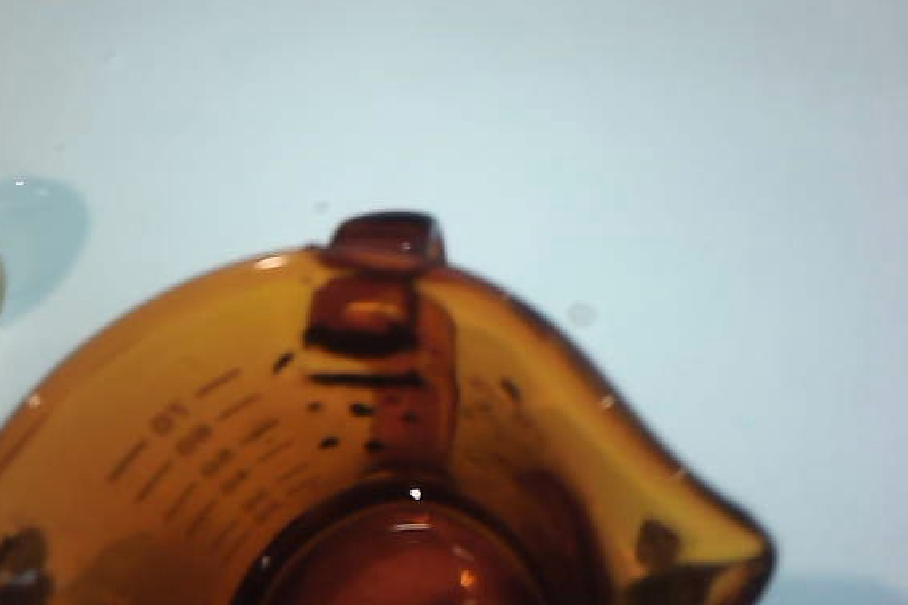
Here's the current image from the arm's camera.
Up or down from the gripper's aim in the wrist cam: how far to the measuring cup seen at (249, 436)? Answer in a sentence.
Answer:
Jog 1.8 cm up.
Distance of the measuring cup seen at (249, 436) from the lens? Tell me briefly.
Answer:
8.5 cm.
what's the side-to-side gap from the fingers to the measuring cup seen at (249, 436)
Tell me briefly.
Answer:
Should be 0.9 cm to the left.
